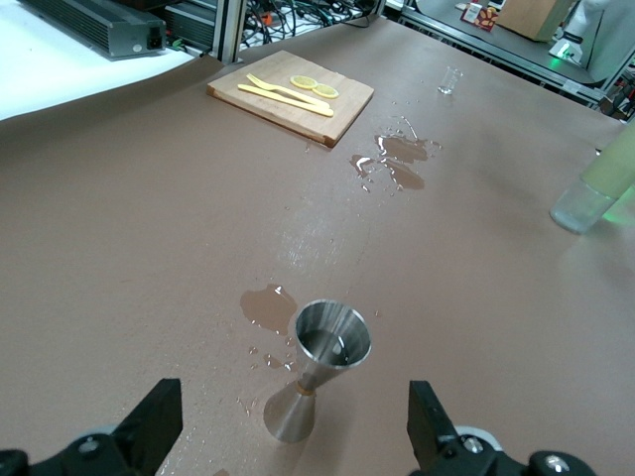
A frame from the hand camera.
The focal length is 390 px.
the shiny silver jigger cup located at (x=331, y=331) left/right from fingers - right: 1.7 cm
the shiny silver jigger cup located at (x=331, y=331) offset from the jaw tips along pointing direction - 8.2 cm
